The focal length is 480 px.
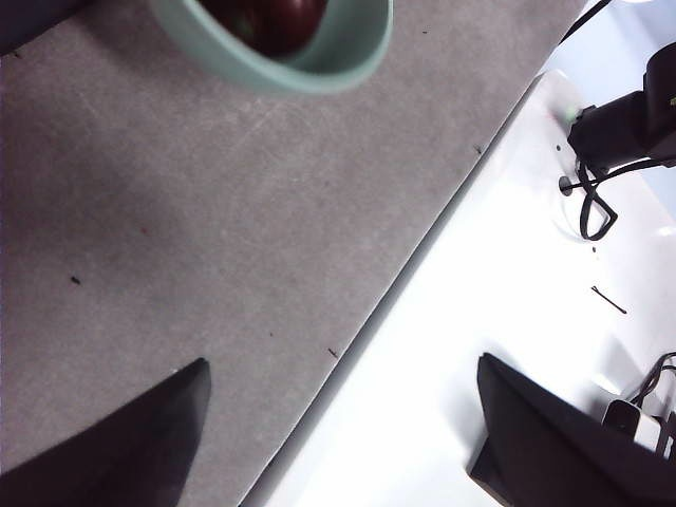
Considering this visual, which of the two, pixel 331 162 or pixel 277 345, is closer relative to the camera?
pixel 277 345

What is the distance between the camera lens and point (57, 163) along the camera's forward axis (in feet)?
0.83

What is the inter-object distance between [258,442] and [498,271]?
0.23 metres

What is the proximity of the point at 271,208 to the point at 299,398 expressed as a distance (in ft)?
0.40

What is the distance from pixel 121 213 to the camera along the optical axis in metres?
0.27

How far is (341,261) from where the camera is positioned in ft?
1.09

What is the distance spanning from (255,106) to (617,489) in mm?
294

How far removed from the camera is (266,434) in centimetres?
29.0

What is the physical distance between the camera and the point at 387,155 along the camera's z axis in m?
0.36

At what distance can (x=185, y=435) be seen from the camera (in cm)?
10.6

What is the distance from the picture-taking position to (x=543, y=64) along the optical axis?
0.47m

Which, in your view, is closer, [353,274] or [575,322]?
[353,274]

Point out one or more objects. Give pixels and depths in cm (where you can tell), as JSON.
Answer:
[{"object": "grey table mat", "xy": [212, 243], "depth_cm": 28.9}, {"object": "plum", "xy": [277, 21]}, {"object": "bowl", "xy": [330, 61]}]

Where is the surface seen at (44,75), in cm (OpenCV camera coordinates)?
(-16.0, -9.5, 25.5)

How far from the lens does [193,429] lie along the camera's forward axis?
109mm

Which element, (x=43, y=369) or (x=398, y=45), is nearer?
(x=43, y=369)

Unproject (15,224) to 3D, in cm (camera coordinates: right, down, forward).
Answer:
(-16.5, -1.5, 24.1)

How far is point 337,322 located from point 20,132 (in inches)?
8.23
